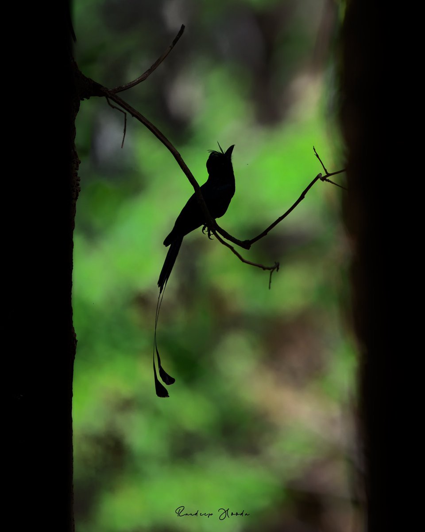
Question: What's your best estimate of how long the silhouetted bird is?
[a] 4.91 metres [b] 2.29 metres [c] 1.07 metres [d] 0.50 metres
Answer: d

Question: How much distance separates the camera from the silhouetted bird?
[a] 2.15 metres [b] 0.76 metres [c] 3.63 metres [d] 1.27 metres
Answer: d

